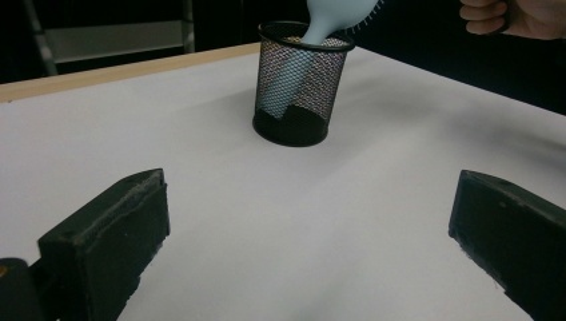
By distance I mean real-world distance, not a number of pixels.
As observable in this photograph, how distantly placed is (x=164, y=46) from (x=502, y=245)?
6.446ft

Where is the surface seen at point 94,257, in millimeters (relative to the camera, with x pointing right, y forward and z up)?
(-38, 57, -19)

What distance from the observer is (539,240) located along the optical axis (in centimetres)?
6.5

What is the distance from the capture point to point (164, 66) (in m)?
0.464

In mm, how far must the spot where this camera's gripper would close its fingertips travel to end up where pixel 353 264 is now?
108

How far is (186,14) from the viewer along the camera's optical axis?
5.566 feet

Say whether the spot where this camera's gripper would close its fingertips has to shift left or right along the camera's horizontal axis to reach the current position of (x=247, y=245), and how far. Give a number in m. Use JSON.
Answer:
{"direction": "left", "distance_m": 0.033}

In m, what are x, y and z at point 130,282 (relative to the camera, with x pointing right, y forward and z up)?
(-0.037, 0.070, -0.030)

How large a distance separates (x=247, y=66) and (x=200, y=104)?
14.9 cm

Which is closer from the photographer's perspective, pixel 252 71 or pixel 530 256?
pixel 530 256

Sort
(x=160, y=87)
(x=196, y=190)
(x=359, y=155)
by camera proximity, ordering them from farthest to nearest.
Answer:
(x=160, y=87), (x=359, y=155), (x=196, y=190)

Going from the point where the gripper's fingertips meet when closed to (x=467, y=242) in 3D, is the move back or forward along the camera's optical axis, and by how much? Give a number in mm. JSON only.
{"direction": "back", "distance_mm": 31}

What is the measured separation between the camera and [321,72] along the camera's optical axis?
0.818 feet

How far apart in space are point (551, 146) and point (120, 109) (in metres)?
0.533

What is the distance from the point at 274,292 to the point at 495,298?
0.484 ft

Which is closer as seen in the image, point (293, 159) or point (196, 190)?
point (196, 190)

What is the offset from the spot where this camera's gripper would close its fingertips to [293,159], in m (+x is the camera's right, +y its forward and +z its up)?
(0.000, 0.163, 0.008)

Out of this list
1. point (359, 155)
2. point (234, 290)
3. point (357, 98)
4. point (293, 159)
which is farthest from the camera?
point (357, 98)

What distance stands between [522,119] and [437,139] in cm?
20.1

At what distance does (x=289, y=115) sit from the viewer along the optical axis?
0.275m

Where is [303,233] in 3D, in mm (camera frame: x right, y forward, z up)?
(15, 209, -52)

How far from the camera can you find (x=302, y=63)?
0.790 ft

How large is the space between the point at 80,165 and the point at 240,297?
0.168 metres

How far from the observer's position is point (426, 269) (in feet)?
0.656

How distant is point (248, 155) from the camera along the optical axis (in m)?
0.271

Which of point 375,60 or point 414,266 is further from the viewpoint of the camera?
point 375,60

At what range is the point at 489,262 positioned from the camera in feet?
0.250
